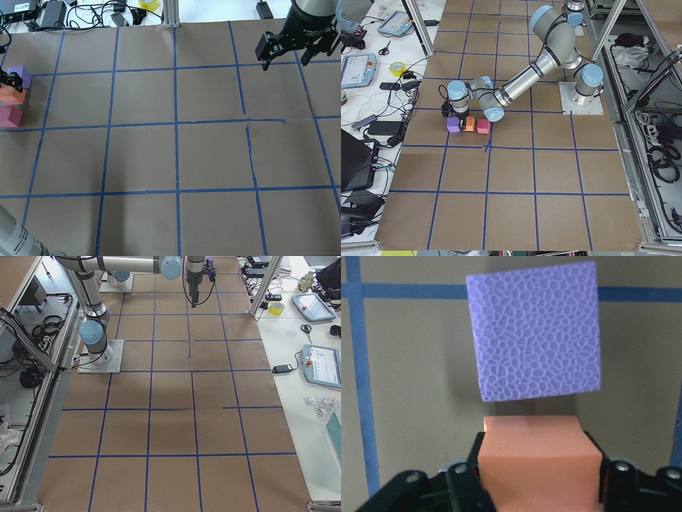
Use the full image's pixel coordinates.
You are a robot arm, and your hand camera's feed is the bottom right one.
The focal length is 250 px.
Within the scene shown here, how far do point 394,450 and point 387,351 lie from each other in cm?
7.5

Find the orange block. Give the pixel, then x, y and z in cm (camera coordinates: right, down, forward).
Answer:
[538, 457], at (1.0, 3.3, 11.1)

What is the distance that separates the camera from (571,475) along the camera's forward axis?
0.380 ft

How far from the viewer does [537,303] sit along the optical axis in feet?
0.368

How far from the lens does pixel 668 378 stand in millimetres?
184

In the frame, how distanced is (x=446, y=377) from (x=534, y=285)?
0.100 meters

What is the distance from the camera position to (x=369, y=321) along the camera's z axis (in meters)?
0.174

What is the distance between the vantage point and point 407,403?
0.185 m

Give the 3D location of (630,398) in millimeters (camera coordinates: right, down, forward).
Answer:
(86, 12, 187)

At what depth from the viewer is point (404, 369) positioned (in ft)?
0.592

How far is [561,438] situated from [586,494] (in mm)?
47

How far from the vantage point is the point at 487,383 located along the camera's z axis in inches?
4.71

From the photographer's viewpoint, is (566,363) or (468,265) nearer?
(566,363)

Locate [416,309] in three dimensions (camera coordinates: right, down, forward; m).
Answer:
(-0.069, -0.051, 0.173)

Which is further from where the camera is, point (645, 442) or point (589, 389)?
point (645, 442)

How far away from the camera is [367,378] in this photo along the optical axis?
182 mm

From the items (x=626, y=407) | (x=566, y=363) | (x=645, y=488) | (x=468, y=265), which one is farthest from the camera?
(x=626, y=407)

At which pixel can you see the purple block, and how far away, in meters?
(535, 330), 0.114 meters

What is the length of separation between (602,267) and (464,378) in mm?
123
